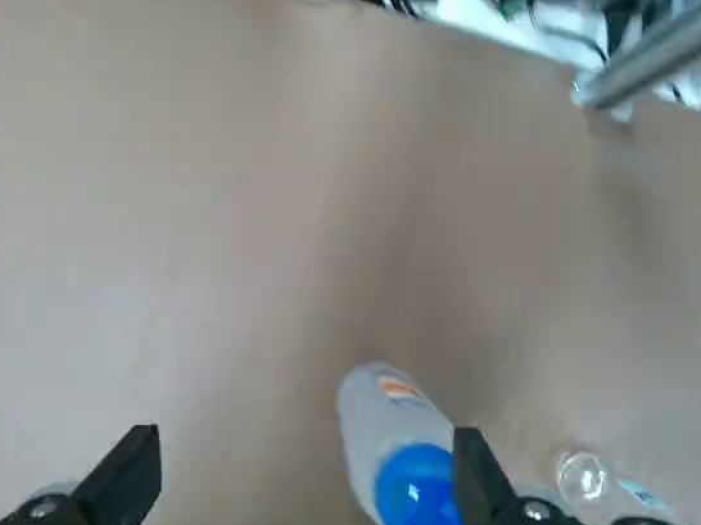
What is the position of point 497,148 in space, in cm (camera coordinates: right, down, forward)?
(16.5, -12.8, 56.7)

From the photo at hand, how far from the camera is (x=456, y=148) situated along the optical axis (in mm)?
564

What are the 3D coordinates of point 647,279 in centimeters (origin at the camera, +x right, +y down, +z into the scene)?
(33.8, 1.9, 57.3)

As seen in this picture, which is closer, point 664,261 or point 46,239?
point 46,239

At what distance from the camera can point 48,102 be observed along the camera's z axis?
1.759 ft

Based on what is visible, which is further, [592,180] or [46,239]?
[592,180]

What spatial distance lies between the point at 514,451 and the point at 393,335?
0.620 feet

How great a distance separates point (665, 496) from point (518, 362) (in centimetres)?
22.9

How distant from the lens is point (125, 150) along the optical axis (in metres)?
0.540

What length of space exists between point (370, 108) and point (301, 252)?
0.584 feet

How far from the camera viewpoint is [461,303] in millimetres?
560

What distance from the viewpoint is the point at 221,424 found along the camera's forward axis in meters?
0.539

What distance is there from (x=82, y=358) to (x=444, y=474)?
41.3 cm

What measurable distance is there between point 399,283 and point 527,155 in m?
0.204

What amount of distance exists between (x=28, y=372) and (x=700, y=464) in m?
0.758

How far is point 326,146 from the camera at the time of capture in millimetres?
555

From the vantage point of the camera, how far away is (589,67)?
22.74 inches

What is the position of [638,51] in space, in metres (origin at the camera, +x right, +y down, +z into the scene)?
(0.259, -0.190, 0.456)

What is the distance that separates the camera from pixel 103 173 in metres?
0.538

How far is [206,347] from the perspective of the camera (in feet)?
1.771

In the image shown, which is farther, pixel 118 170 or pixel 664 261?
pixel 664 261
